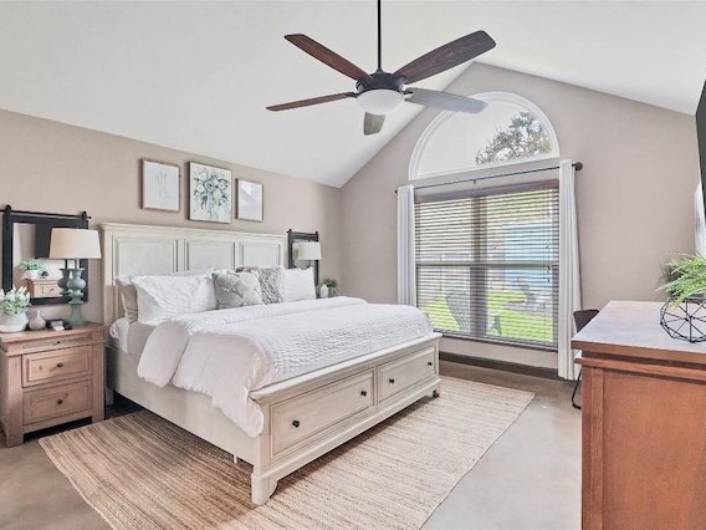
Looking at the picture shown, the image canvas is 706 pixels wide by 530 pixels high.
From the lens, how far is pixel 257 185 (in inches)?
184

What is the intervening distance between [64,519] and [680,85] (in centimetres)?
458

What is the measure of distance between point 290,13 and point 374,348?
2.62 meters

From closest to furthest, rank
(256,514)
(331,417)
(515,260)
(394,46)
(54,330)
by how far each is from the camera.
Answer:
(256,514) < (331,417) < (54,330) < (394,46) < (515,260)

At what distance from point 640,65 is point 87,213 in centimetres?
441

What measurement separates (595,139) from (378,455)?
357 centimetres

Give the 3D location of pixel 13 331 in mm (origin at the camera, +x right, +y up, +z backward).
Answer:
(-2412, -472, -2751)

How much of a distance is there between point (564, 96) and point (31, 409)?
211 inches

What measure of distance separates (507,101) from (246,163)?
306cm

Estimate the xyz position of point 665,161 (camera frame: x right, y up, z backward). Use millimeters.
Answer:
(2788, 926, -3464)

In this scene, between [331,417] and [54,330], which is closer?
[331,417]

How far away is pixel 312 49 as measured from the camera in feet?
6.62

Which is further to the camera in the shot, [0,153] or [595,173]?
[595,173]

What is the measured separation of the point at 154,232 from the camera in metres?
3.69

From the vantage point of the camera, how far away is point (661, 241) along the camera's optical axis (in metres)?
3.50

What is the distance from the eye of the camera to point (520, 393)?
3.65 m

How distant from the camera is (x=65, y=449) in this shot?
2577mm

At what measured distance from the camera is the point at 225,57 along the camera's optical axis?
3164mm

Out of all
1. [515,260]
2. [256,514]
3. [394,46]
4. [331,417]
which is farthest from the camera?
[515,260]

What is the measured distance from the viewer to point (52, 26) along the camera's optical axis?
2495 millimetres

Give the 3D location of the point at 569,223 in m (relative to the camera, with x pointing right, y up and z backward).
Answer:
(2.14, 0.41, -3.84)

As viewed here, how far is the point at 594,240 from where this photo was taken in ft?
12.6

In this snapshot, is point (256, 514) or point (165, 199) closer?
point (256, 514)
